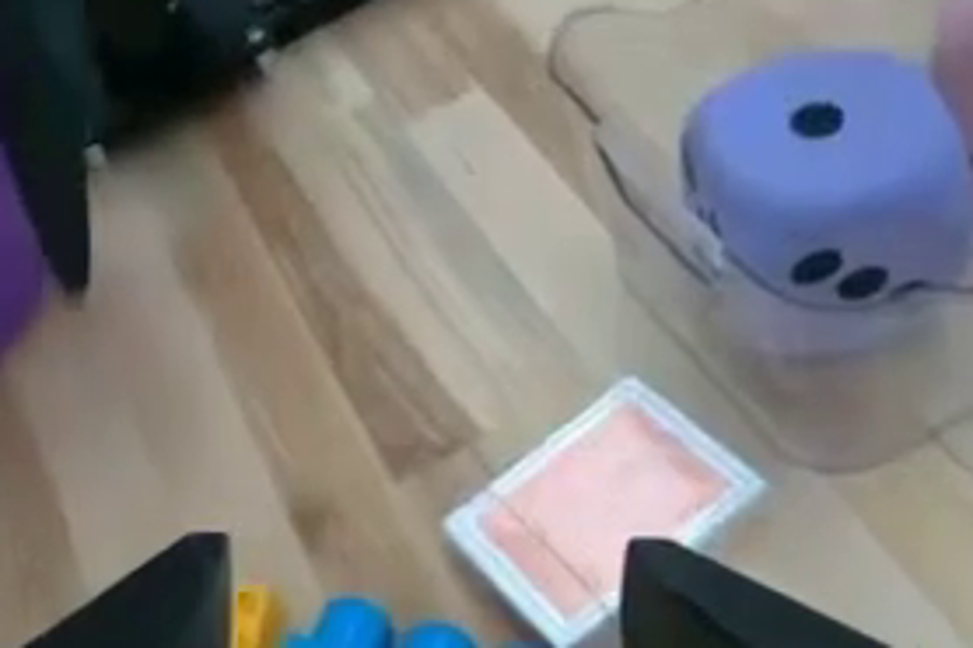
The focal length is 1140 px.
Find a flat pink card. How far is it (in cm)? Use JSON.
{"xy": [610, 509], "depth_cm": 39.1}
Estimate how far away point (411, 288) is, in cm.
50.2
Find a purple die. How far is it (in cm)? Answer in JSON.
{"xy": [817, 166], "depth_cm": 36.5}
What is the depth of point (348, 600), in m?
0.393
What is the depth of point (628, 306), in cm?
46.1
